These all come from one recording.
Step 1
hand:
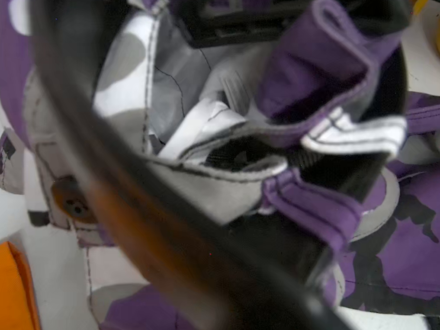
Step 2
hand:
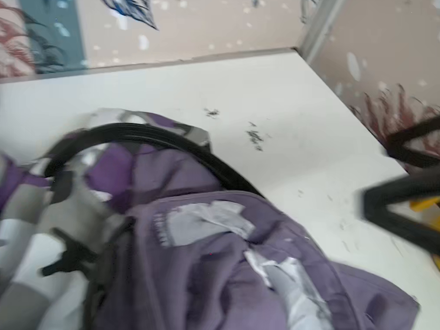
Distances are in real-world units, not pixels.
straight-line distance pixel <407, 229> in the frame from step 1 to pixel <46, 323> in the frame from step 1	316 mm
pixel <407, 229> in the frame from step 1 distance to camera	249 mm
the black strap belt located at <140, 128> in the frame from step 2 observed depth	364 mm
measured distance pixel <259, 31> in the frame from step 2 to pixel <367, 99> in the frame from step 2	303 mm
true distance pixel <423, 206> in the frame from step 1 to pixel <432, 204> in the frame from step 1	8 mm
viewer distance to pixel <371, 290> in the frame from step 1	235 mm
